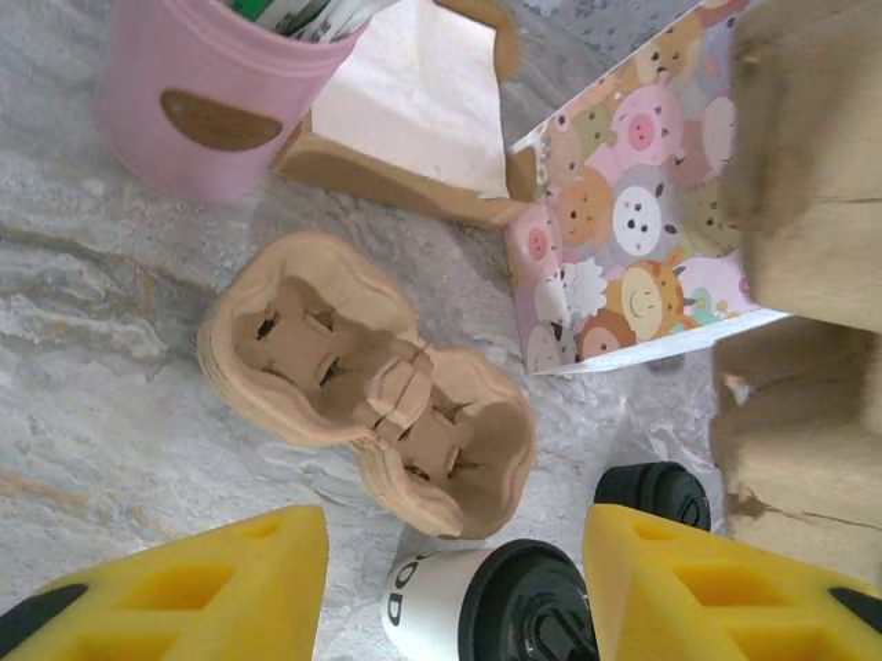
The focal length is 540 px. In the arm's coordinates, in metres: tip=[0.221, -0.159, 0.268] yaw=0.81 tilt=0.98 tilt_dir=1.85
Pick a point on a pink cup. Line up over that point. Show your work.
Pink cup: at (203, 90)
Where the gripper would land: (166, 530)
Offset right in the picture ≈ -0.037 m, ignoring height (the point only appears right of the landing spot because of the viewpoint)
Offset up in the picture ≈ 0.193 m
Picture right, in the arm's axes = (cos(yaw), sin(yaw)) = (cos(0.81), sin(0.81)) = (0.689, 0.724)
Picture up, in the arm's axes = (-sin(yaw), cos(yaw)) = (-0.724, 0.689)
Move = offset right × picture right + offset up × picture up = -0.037 × (0.689, 0.724) + 0.193 × (-0.724, 0.689) = (-0.165, 0.106) m
Goal = tip + move = (0.221, -0.159) + (-0.165, 0.106) = (0.056, -0.053) m
Length of the move = √((-0.165)² + 0.106²) = 0.196 m
Already lined up (within 0.02 m)? 0.196 ≥ 0.02, so no
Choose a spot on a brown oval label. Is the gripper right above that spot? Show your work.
Brown oval label: at (215, 124)
Where the gripper would land: (166, 530)
Offset right in the picture ≈ -0.026 m, ignoring height (the point only appears right of the landing spot because of the viewpoint)
Offset up in the picture ≈ 0.192 m
Picture right, in the arm's axes = (cos(yaw), sin(yaw)) = (cos(0.81), sin(0.81)) = (0.689, 0.724)
Picture up, in the arm's axes = (-sin(yaw), cos(yaw)) = (-0.724, 0.689)
Move = offset right × picture right + offset up × picture up = -0.026 × (0.689, 0.724) + 0.192 × (-0.724, 0.689) = (-0.157, 0.113) m
Goal = tip + move = (0.221, -0.159) + (-0.157, 0.113) = (0.064, -0.046) m
Length of the move = √((-0.157)² + 0.113²) = 0.193 m
Lined up (within 0.02 m)? 0.193 ≥ 0.02, so no
